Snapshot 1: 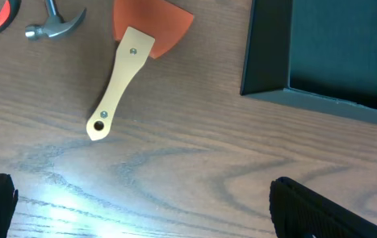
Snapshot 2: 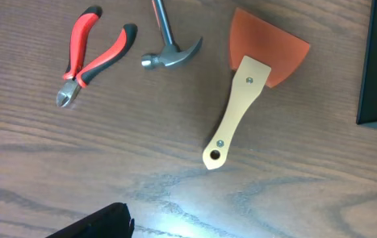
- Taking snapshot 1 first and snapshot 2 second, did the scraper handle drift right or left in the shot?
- Right.
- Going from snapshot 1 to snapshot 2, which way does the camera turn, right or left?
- Left.
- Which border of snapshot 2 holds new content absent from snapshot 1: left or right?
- Left.
